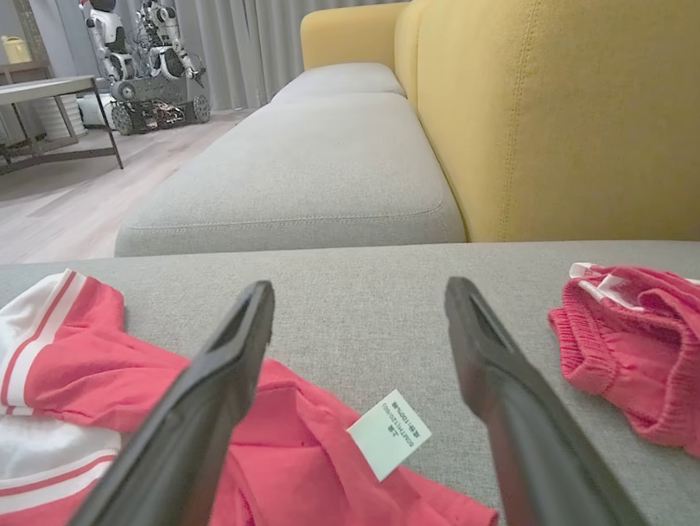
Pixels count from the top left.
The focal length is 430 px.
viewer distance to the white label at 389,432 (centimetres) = 18.9
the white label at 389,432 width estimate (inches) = 1.2
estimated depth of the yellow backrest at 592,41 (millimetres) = 453
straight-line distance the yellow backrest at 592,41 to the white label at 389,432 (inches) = 18.8
